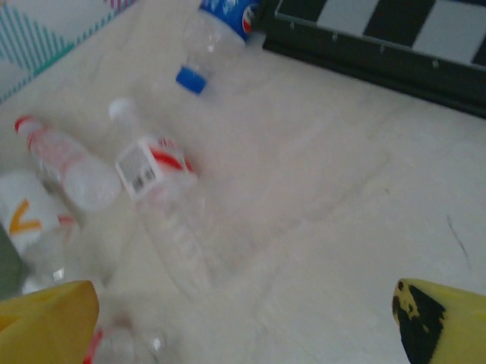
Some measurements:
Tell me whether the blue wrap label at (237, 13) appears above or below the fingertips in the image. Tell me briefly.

In the image, the blue wrap label at (237, 13) is above the fingertips.

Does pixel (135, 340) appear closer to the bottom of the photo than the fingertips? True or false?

True.

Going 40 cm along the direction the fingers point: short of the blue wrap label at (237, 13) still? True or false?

false

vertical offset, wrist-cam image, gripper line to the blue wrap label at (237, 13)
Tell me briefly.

Move 9.2 cm up.

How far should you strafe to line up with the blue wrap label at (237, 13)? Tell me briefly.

0.5 cm to the left.

